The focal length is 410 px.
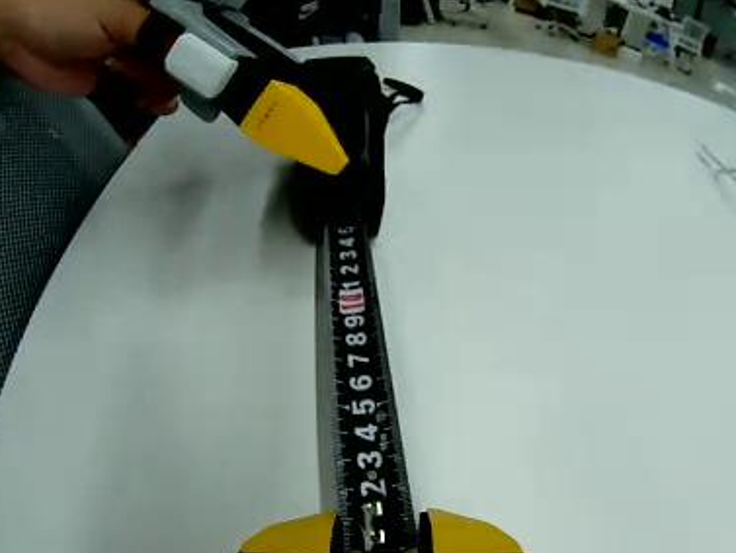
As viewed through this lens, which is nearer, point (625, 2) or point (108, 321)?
point (108, 321)

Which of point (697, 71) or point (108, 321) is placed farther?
point (697, 71)

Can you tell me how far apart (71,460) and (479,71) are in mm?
471

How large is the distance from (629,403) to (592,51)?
3.909 m

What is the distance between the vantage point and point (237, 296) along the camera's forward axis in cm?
19.4

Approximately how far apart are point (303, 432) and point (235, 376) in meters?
0.040

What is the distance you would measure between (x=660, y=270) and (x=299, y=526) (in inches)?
9.29

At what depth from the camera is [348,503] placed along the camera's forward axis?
108mm

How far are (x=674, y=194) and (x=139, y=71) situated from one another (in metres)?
0.382

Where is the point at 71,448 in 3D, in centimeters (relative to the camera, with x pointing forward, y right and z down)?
(13.8, -13.4, 7.3)

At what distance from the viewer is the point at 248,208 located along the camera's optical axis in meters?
0.239

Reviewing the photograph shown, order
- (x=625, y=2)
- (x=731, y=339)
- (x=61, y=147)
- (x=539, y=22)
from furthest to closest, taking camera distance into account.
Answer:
(x=539, y=22), (x=625, y=2), (x=61, y=147), (x=731, y=339)

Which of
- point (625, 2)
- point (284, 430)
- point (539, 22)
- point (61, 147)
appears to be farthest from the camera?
point (539, 22)

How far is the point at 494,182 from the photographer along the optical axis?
10.00 inches

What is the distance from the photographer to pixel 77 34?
15.0cm

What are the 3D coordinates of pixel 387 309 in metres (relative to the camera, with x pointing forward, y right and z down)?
(0.188, 0.009, 0.015)

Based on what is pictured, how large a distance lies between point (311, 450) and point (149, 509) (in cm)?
7.1

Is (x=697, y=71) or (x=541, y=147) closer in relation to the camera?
(x=541, y=147)

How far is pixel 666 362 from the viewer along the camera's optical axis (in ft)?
0.539

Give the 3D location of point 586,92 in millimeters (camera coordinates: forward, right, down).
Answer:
(379, 237, -207)

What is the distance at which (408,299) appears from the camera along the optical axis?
19.2 cm

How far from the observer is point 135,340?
6.96 inches

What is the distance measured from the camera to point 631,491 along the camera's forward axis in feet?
0.412
